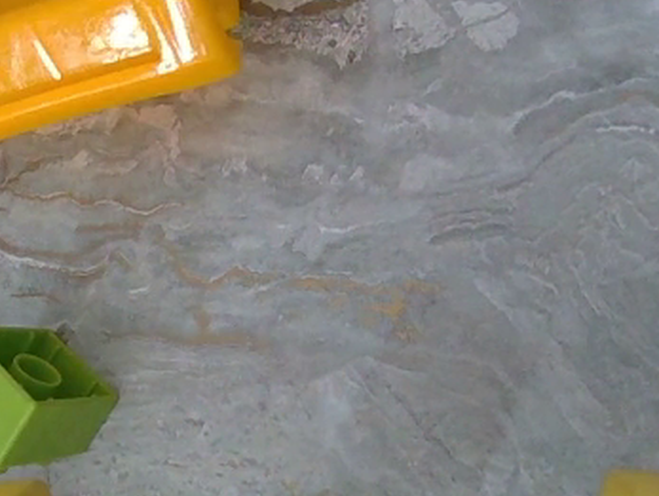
How much distance separates the camera from point (635, 132)? A rough figure will do.

16 centimeters

Estimate the camera's range to the table at pixel (564, 249). A rough figure will do.

16 centimeters

Tell me the distance between the camera and point (652, 346). A rough figure will do.

15 centimeters

Which one is deeper in the image, point (504, 84) or point (181, 111)?

Point (181, 111)

Depth to point (561, 71), please. A rough figure will do.

17 centimeters

Say the depth of point (390, 253). A rough figure will do.

18 centimeters

